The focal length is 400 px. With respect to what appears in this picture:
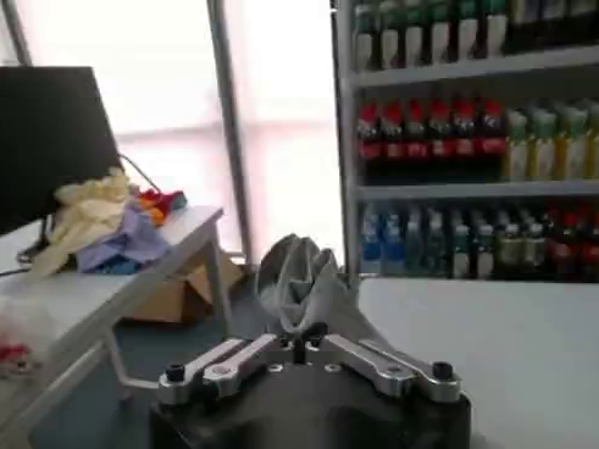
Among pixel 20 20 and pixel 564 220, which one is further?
pixel 20 20

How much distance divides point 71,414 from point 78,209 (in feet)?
3.262

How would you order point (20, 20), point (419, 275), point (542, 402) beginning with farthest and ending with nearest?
point (20, 20) > point (419, 275) > point (542, 402)

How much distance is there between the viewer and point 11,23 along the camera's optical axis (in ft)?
6.581

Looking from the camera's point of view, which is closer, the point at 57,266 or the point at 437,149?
the point at 57,266

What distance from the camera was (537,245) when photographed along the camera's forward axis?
127.2cm

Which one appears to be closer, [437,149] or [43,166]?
[43,166]

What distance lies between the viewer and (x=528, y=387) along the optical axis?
0.413m

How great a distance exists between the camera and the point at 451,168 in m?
1.302

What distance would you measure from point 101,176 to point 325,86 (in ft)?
3.722

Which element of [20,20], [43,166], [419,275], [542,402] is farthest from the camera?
[20,20]

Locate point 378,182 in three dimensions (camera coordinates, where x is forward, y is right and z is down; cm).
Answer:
(133.5, 25.6, -13.6)

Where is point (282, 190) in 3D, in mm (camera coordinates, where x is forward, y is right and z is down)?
(2060, -90, -170)

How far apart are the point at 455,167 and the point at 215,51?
123.4cm

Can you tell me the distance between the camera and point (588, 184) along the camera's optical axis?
1.186 metres

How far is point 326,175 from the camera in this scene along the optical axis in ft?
6.500

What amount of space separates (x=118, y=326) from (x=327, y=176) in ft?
4.099

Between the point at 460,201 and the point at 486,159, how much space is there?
0.247m

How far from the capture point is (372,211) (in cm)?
156.5

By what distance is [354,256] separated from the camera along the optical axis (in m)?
1.501

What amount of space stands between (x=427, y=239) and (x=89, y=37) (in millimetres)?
1921

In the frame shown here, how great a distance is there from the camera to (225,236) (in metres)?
2.243

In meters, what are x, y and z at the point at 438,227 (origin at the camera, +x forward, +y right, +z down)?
(1.329, 0.446, 0.011)
